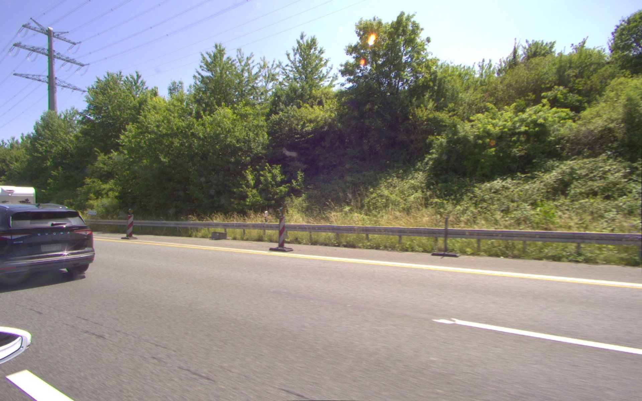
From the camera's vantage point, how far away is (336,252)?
36.5 ft

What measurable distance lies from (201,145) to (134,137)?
10.3 m

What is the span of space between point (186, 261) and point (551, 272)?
9.53 m

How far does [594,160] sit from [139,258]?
17.0 m

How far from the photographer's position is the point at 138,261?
30.6ft

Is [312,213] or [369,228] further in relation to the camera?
[312,213]

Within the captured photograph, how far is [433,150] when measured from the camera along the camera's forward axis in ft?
57.4

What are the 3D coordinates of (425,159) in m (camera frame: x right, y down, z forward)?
(6.00, -2.61, 18.95)

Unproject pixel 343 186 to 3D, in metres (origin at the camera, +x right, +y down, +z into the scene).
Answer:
(1.26, -1.11, 18.96)

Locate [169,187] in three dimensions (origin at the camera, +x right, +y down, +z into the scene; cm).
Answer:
(-1148, -141, 2478)

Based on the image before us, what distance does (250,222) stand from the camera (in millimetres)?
16837

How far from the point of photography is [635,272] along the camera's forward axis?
25.3 feet

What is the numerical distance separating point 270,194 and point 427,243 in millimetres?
10637

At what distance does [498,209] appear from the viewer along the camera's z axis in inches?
522

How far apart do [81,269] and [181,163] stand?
1540 cm

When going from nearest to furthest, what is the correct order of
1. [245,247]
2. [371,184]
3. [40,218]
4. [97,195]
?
[40,218]
[245,247]
[371,184]
[97,195]

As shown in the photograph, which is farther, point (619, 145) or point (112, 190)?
point (112, 190)

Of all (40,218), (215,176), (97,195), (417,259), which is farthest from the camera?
(97,195)

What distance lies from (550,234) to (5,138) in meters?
91.9

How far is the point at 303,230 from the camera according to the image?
14435 millimetres

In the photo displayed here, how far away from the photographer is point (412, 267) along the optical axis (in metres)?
8.31

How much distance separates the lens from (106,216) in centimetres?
2686

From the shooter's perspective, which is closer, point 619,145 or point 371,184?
point 619,145
